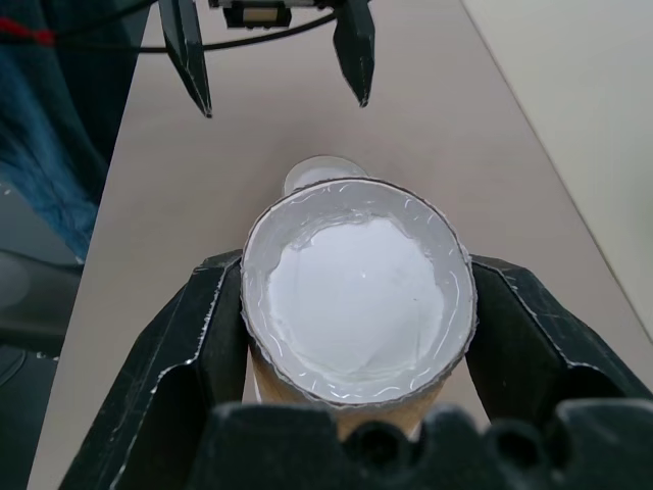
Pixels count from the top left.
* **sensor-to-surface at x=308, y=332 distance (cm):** 8.2
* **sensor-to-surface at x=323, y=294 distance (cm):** 8.7
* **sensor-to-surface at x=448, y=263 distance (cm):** 8.8
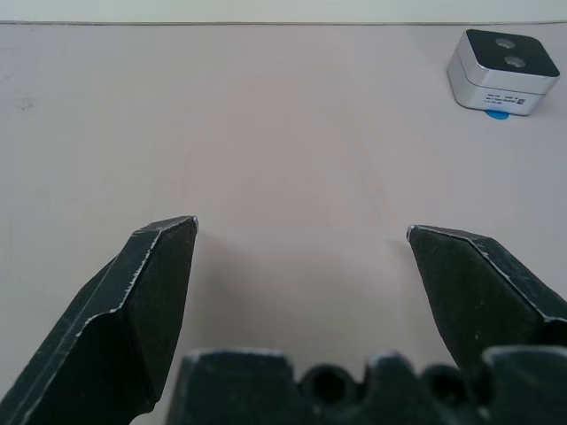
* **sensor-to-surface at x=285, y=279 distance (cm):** 10.5
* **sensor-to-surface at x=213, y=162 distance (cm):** 13.5
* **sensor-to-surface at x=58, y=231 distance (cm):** 11.1
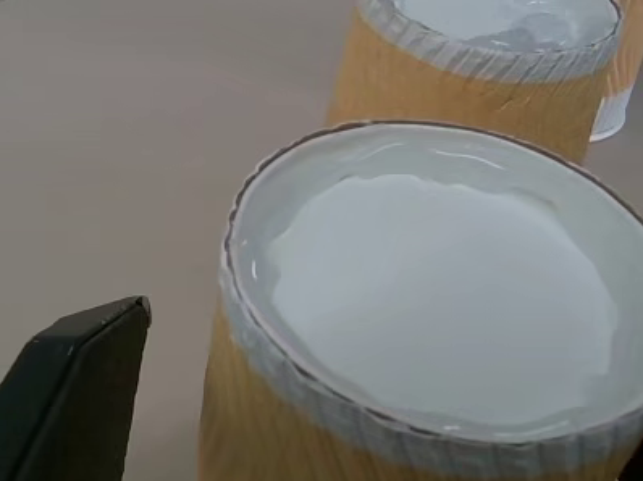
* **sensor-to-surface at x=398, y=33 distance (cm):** 12.3
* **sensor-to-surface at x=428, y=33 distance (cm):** 11.9
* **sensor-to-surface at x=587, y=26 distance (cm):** 12.7
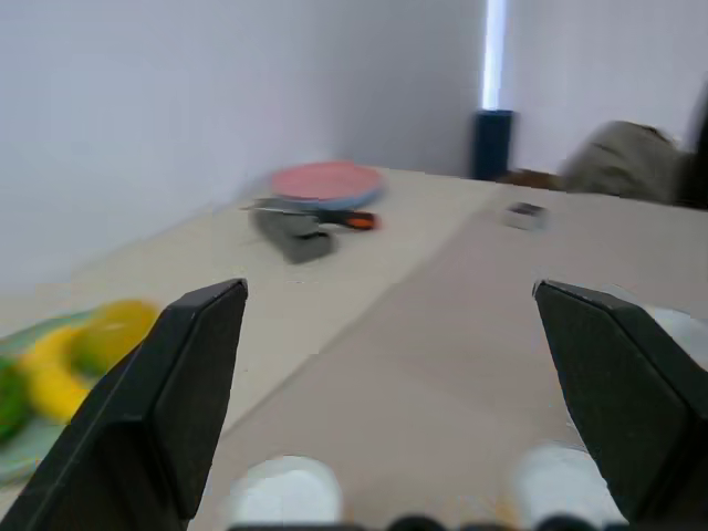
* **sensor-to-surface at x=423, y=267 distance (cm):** 53.4
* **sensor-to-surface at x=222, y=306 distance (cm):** 8.6
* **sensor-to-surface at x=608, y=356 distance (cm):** 7.6
